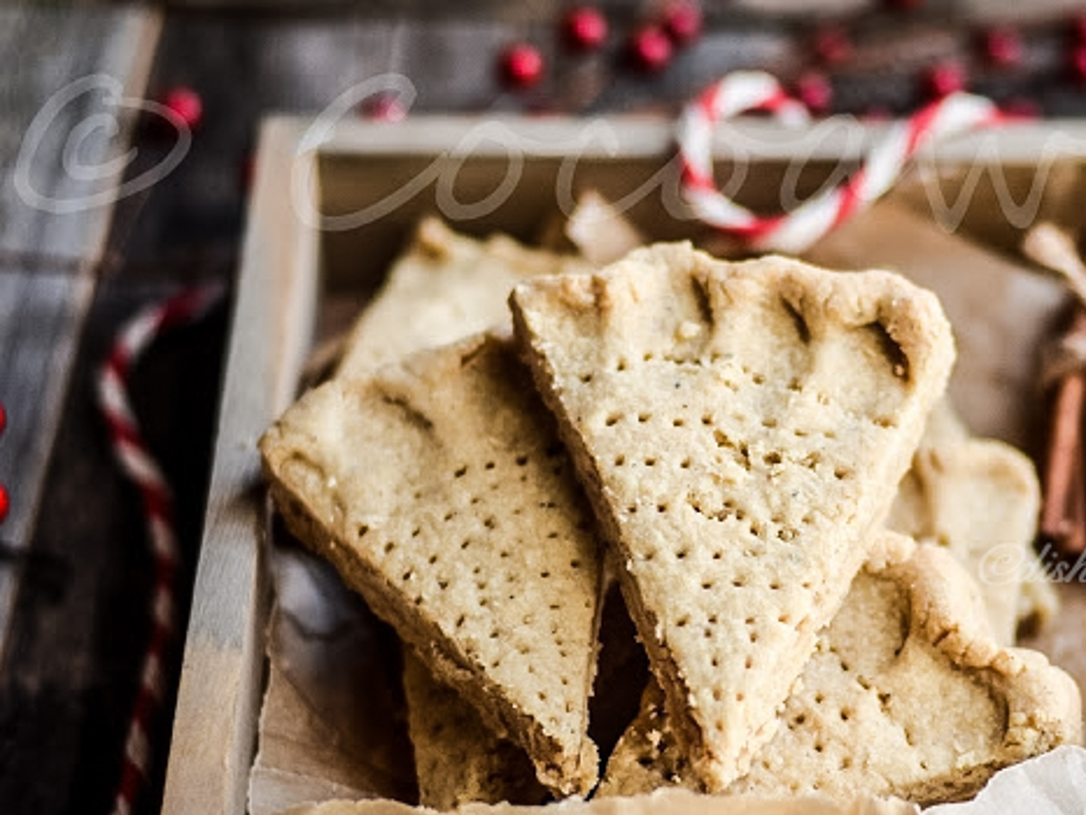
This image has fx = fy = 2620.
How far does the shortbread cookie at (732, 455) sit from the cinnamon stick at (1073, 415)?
About 9.6cm.
